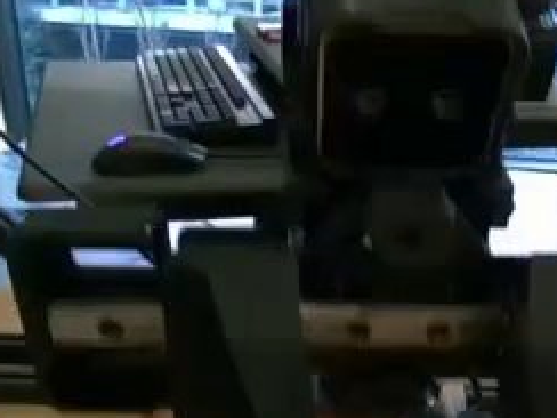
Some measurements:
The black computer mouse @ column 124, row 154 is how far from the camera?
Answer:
84.0 cm.
